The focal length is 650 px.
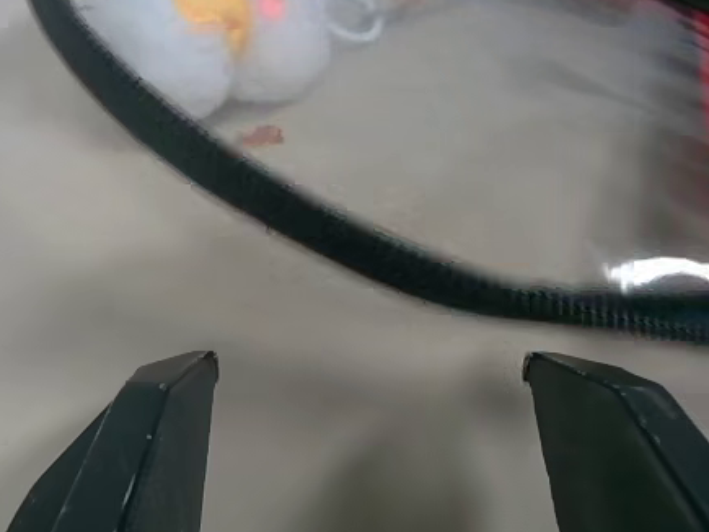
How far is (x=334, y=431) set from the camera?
11.6 centimetres

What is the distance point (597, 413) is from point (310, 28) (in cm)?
14.0

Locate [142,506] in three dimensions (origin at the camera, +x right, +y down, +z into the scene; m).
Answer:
(-0.021, 0.024, 0.062)

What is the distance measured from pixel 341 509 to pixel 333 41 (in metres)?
0.14

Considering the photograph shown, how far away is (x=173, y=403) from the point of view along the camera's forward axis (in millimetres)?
76

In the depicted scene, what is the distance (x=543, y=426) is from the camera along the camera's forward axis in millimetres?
104

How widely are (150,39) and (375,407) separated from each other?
9.7 centimetres

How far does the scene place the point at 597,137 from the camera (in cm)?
18.0

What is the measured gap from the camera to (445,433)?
0.12m

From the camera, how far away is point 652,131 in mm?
182

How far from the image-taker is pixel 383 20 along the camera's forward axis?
209 mm

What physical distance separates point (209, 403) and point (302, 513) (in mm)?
25

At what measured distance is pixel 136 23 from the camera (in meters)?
0.15

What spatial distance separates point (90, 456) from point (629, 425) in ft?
0.20

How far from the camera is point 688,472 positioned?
6.6cm

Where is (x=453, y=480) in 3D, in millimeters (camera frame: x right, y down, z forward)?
(18, 38, 113)

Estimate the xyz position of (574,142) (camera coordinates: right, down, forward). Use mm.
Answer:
(59, -33, 179)
